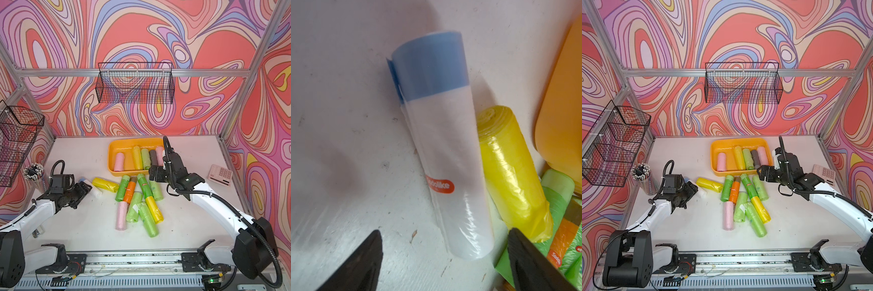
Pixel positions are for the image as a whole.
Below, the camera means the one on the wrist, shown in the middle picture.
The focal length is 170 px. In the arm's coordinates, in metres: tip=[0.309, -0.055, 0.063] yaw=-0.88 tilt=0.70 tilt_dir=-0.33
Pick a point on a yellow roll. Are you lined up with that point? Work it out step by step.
Yellow roll: pixel (510, 167)
Where the gripper would land if lowered straight down: (407, 204)
Gap right in the picture ≈ 0.071 m
Gap up in the picture ≈ 0.026 m
Picture right, in the arm's axes = (cos(yaw), sin(yaw)) = (cos(-0.88), sin(-0.88)) = (0.637, -0.771)
Picture up, in the arm's axes = (-sin(yaw), cos(yaw)) = (0.771, 0.637)
Move = gap right · picture right + gap up · picture up = 0.071 · (0.637, -0.771) + 0.026 · (0.771, 0.637) = (0.065, -0.038) m
Target = tip + move = (0.309, -0.055) + (0.065, -0.038) = (0.374, -0.093) m
Distance to move = √(0.065² + (-0.038)²) = 0.075 m
Lined up (within 0.02 m)? 0.075 ≥ 0.02, so no
